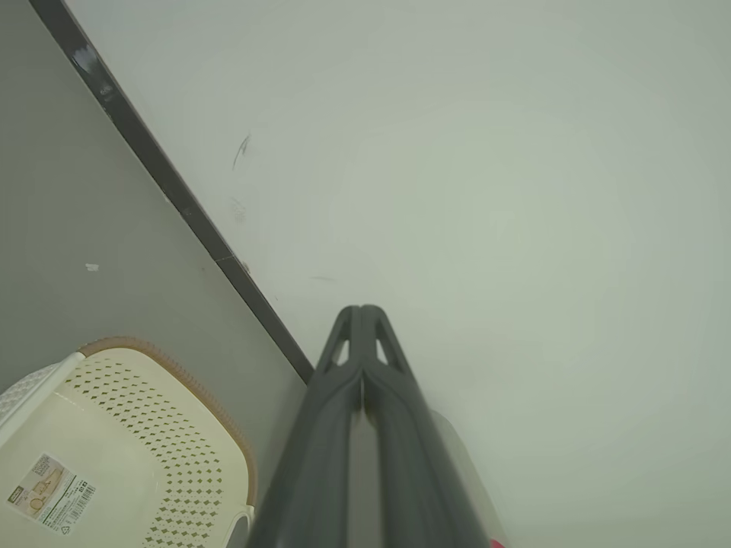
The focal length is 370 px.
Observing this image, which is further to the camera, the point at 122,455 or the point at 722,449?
the point at 722,449

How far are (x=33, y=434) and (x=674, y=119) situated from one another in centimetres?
78.4

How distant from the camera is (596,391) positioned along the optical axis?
0.719m

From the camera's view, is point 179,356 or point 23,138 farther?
point 179,356

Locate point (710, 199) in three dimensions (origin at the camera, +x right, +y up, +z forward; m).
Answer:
(0.436, 0.094, 0.449)

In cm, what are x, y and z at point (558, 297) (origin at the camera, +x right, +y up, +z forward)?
(31.5, -3.9, 60.4)

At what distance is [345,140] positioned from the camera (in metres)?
0.506

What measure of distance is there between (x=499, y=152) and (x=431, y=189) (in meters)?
0.103

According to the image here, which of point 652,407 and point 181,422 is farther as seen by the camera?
point 652,407

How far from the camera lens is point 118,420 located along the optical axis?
430 millimetres

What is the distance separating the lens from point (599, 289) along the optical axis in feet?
1.887

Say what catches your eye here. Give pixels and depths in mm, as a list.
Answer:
- basket (132, 426): 439 mm

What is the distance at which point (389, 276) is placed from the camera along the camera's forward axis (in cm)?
64.6

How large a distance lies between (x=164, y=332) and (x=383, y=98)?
456 millimetres

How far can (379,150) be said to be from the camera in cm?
50.8

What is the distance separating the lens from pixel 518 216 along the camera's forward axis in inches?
20.92

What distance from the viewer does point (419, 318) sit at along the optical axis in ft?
2.278

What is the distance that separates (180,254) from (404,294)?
0.385 meters
